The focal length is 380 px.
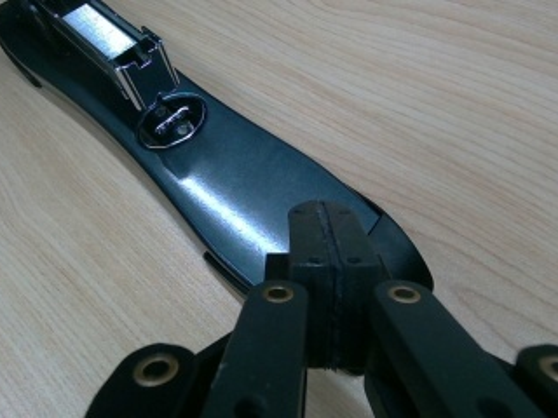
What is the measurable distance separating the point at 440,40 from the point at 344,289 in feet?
0.494

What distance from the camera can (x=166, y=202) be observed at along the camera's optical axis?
147 millimetres

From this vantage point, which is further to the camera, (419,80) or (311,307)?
(419,80)

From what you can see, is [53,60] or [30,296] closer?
[30,296]

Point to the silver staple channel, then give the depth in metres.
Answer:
(107, 33), 0.132 metres

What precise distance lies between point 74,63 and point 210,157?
0.260 ft

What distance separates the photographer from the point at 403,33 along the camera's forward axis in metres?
0.178

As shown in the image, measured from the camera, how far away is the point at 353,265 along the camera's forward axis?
74 millimetres

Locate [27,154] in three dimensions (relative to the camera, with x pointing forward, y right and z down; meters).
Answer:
(0.166, -0.110, -0.024)

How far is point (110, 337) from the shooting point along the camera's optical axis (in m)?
0.124

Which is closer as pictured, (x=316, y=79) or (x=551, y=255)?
(x=551, y=255)

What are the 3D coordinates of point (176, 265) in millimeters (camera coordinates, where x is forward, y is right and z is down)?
(134, -36, 20)

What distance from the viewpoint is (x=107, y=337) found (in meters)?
0.124

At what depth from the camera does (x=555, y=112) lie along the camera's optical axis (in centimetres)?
14.8

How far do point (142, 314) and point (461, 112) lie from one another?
0.144m

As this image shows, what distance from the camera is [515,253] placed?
4.84 inches

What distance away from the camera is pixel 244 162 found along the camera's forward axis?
0.441 feet

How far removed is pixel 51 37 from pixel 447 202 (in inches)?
6.74
